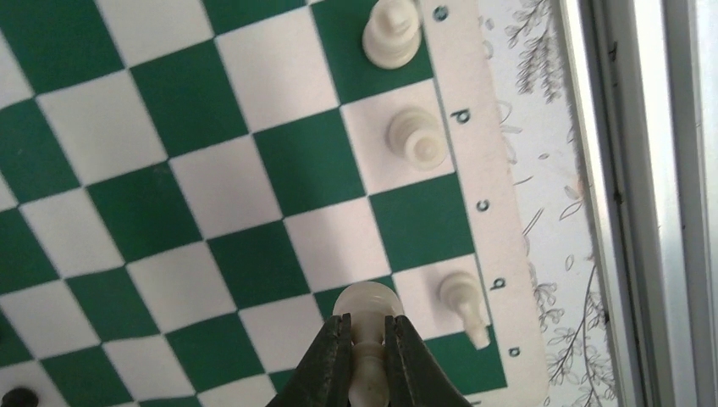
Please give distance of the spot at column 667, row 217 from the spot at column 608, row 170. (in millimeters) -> 31 mm.
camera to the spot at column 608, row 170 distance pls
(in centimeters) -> 14.8 cm.
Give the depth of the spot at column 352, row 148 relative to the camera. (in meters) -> 0.145 m.
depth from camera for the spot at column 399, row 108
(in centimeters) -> 14.0 cm.
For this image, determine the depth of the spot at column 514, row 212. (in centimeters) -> 15.1 cm.
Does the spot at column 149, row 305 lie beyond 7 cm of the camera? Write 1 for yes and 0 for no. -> 1
